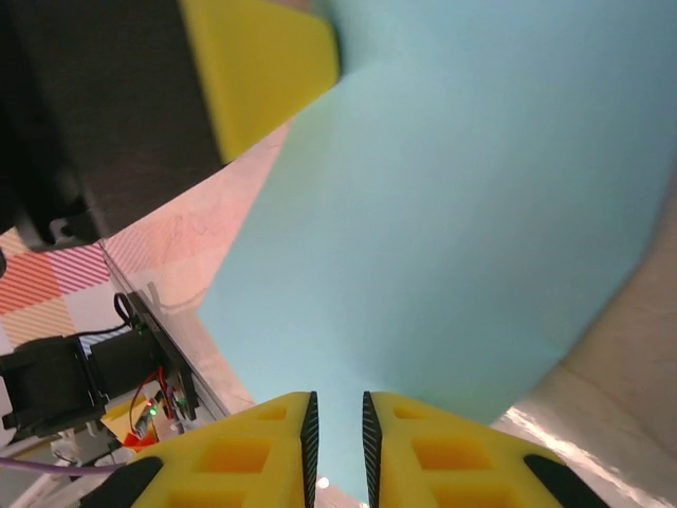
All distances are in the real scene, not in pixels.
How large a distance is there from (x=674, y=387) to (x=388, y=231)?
0.066 metres

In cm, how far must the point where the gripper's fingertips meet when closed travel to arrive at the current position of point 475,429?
3.3

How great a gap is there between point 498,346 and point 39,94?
107mm

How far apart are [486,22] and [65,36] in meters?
0.076

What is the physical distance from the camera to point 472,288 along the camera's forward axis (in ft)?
0.309

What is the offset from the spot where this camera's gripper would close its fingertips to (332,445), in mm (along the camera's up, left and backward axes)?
(-48, 2, -88)

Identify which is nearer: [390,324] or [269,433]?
[269,433]

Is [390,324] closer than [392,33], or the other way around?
[392,33]

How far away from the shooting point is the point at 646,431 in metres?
0.073

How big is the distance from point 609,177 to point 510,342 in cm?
4.0

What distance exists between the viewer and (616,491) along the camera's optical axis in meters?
0.081

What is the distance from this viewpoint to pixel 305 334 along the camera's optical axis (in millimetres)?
170

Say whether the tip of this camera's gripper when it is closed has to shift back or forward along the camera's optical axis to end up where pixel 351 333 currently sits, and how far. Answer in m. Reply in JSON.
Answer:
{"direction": "forward", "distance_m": 0.049}

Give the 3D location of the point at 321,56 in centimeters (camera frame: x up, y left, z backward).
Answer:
(4.8, 0.3, -9.9)

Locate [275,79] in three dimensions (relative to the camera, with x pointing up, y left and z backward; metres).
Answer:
(0.039, 0.013, -0.092)

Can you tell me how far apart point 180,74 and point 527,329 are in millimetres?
87

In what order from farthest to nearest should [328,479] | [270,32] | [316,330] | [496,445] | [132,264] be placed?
[132,264], [328,479], [316,330], [270,32], [496,445]

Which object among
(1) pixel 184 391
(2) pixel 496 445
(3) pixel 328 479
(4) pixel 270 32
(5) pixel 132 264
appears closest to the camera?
(2) pixel 496 445

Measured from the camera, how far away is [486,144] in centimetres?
8.1

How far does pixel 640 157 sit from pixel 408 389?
0.087 metres

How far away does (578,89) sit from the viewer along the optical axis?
65 millimetres

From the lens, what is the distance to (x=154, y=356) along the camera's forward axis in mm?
445

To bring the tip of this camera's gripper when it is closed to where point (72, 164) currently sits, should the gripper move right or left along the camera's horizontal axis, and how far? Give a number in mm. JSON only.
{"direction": "left", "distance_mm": 55}

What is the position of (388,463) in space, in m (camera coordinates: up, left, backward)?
(-0.031, -0.008, -0.062)

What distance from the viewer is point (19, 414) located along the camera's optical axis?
0.356 meters

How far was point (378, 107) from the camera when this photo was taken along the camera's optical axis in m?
0.101

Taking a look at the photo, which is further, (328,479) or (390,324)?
(328,479)
